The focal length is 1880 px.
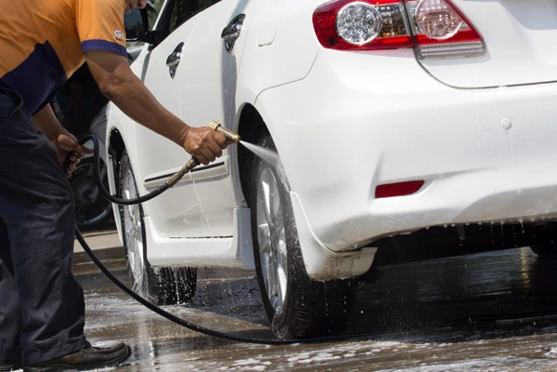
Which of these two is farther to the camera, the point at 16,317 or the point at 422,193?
the point at 16,317

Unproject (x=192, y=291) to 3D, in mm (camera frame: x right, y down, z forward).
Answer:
(-453, 555, 9892)

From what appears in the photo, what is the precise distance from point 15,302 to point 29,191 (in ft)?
1.98

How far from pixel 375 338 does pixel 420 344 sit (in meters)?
0.38

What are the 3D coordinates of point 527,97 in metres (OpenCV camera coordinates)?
(0.75, -0.27, 5.63)

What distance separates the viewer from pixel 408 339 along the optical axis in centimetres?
639

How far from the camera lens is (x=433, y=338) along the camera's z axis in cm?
637

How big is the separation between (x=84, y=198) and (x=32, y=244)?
498 inches

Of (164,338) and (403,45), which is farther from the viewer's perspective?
(164,338)

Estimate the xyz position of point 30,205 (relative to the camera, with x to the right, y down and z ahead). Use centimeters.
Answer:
(-84, 7, 633)

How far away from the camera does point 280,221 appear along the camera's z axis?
6.75 metres

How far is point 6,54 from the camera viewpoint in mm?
6260

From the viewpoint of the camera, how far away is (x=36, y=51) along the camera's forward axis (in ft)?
20.8

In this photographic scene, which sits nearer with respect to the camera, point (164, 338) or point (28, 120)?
point (28, 120)

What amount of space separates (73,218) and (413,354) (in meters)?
1.33

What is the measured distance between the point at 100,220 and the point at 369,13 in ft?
44.4

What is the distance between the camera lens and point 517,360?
548 cm

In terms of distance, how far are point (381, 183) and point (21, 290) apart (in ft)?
4.61

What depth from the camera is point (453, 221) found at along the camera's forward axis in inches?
226

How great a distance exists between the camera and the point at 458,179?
18.6 ft

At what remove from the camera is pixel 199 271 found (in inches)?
462
